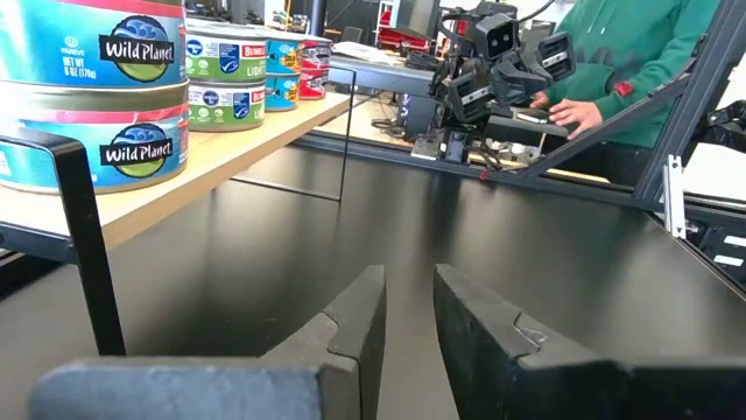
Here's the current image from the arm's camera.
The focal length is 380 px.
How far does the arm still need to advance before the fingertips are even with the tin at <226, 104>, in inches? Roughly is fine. Around 7 in
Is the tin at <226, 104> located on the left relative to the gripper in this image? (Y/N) Y
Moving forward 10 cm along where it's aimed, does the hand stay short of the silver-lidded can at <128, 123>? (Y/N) N
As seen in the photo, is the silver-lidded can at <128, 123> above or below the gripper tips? Above
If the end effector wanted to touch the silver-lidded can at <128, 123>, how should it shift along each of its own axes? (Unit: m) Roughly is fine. 0.12 m to the left / 0.04 m up / 0.07 m forward
